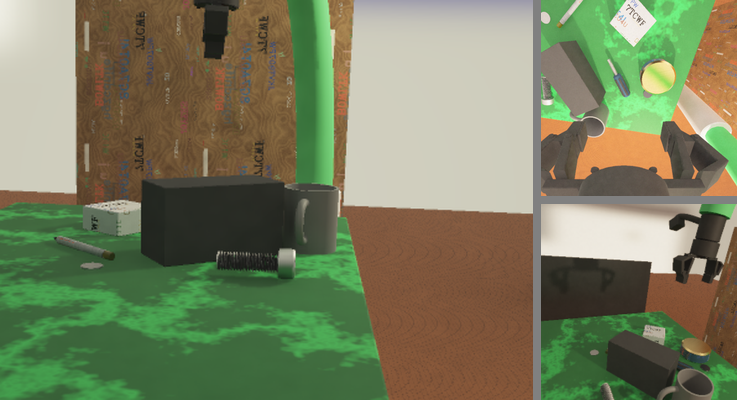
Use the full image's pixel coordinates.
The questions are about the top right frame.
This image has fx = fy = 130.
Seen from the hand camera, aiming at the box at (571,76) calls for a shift up.
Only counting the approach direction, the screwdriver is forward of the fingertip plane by 20.5 cm.
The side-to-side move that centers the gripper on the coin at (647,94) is 6.5 cm right.
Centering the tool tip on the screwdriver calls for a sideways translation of 1.2 cm left.
